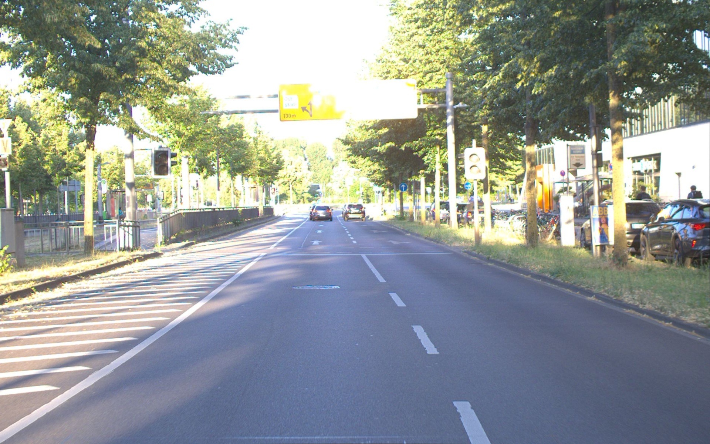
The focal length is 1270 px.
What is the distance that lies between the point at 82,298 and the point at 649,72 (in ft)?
35.8

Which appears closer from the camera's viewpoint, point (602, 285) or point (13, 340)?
point (13, 340)

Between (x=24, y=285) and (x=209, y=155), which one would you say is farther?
(x=209, y=155)

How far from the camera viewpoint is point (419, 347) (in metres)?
13.1

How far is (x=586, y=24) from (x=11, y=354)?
15.4 metres

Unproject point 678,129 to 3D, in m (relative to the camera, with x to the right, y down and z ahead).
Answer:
(17.71, -4.75, 68.81)

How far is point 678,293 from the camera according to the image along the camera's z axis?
17342mm

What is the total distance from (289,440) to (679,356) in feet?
18.0

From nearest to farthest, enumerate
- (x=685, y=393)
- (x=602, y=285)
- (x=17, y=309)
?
(x=685, y=393) → (x=17, y=309) → (x=602, y=285)

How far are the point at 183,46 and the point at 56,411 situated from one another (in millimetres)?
23967

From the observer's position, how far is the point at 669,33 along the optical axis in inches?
865

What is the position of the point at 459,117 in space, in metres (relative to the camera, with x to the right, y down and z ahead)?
(5.38, -4.99, 63.83)

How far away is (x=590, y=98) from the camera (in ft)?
101

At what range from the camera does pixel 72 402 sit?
31.4ft

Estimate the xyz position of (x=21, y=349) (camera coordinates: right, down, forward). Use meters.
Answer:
(-3.43, 1.35, 13.11)

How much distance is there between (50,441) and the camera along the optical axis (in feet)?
26.4

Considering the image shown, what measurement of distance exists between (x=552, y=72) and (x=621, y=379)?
16.5 m

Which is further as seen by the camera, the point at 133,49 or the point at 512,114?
the point at 512,114

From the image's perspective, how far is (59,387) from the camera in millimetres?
10342

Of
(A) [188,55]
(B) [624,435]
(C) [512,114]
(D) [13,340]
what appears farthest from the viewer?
(C) [512,114]

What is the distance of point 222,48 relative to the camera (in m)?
32.0

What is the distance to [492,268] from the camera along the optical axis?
28159 mm

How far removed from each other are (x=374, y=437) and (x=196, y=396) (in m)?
2.16
